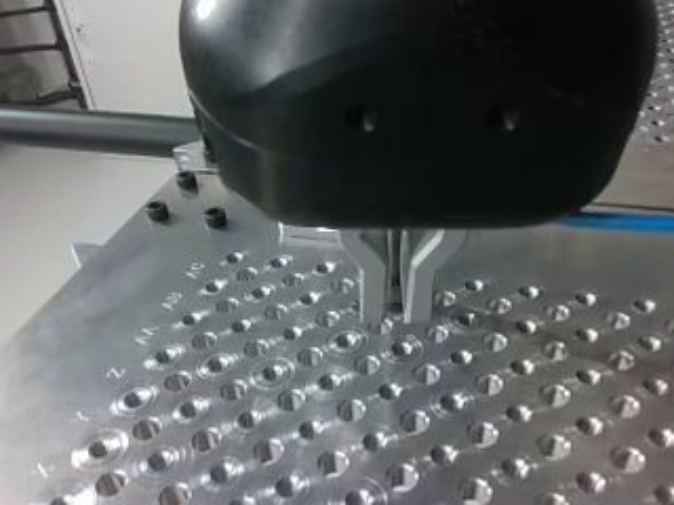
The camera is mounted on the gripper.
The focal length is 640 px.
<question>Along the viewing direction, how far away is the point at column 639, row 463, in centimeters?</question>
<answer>17.5</answer>
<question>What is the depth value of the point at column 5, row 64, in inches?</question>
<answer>80.0</answer>
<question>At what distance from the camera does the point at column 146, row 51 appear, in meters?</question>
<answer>1.666</answer>
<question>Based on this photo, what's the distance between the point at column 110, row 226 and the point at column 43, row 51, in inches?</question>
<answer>30.2</answer>
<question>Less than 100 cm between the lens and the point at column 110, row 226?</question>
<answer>no</answer>
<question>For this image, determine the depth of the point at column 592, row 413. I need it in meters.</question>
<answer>0.190</answer>
